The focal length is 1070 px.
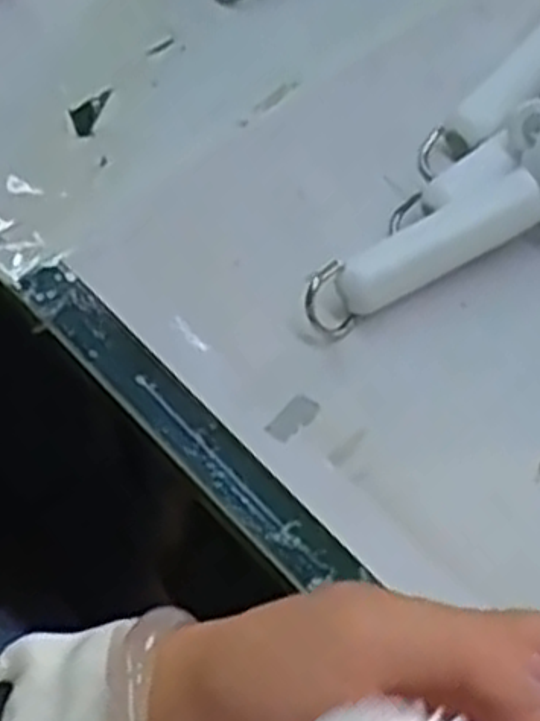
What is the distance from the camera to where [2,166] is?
0.544 m

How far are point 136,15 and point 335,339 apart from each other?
0.256 meters

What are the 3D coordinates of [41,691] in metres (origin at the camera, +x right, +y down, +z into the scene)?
(-0.064, 0.093, 0.298)

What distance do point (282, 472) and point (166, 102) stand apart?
23.3 centimetres

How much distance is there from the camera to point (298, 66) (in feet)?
1.897

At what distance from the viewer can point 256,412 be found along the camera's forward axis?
1.451 feet

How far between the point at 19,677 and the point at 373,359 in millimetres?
210

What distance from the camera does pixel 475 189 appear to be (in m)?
0.474

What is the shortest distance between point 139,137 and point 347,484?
23.2 cm

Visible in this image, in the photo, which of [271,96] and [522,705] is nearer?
[522,705]

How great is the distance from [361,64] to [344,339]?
187 millimetres

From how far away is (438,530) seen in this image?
40.5cm

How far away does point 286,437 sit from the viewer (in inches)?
17.09

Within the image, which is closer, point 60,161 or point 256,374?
point 256,374

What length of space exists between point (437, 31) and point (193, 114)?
0.139 m

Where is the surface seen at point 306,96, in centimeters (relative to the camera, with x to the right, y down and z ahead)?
(1.9, -13.4, 56.8)

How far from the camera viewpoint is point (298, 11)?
0.604 m

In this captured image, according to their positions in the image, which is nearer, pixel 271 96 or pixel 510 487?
pixel 510 487

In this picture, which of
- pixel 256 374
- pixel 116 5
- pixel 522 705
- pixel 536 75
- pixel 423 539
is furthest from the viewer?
pixel 116 5

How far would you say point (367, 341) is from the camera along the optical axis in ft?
1.504

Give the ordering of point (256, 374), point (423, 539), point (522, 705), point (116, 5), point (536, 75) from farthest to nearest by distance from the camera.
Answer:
point (116, 5)
point (536, 75)
point (256, 374)
point (423, 539)
point (522, 705)

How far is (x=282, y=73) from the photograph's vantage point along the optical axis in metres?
0.575

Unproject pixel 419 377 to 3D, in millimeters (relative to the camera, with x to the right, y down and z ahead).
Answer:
(62, 7, 447)
